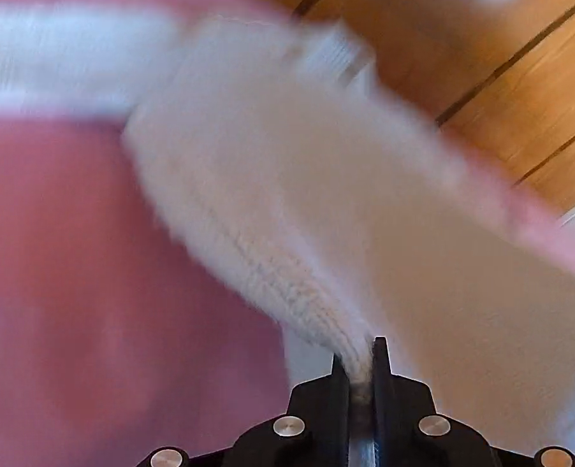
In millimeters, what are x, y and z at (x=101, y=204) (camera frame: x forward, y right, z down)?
(217, -113, -18)

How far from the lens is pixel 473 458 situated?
0.062 m

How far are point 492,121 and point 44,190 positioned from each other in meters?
0.851

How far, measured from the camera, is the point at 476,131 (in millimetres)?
786

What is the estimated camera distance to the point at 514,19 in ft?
1.804

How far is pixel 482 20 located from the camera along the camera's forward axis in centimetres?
55.8

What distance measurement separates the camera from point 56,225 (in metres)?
0.193

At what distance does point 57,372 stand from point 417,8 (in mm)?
661

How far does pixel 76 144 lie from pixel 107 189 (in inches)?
1.71

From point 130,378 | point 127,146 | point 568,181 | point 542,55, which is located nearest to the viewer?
point 130,378

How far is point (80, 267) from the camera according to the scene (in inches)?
7.45

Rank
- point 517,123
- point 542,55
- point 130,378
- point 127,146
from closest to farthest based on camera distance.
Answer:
point 130,378
point 127,146
point 542,55
point 517,123

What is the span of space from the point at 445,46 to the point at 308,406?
69.6 centimetres

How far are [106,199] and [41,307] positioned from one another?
79 millimetres

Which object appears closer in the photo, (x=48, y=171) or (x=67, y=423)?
(x=67, y=423)

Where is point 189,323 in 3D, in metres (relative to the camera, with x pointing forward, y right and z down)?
(0.204, -0.055, 0.048)

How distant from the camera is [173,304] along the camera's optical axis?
20.7 centimetres

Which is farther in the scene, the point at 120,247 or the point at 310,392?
the point at 120,247

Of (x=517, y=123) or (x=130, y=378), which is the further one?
(x=517, y=123)

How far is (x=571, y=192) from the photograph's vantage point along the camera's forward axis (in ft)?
3.330

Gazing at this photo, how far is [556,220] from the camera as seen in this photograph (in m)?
0.996

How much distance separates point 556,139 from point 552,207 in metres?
0.348

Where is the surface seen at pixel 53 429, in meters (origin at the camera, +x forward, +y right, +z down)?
(0.137, -0.110, 0.083)
